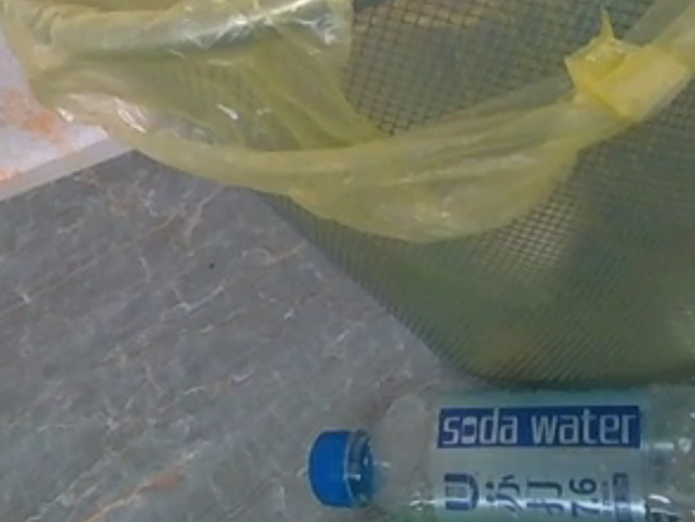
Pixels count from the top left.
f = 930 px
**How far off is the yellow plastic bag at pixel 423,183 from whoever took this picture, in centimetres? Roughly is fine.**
22

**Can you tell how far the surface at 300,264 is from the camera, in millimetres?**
530

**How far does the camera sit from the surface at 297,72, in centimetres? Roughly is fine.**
20

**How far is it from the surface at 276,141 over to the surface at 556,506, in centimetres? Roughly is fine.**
19

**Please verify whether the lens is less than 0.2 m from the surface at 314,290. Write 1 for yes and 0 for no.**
0

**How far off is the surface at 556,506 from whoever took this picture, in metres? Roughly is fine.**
0.35

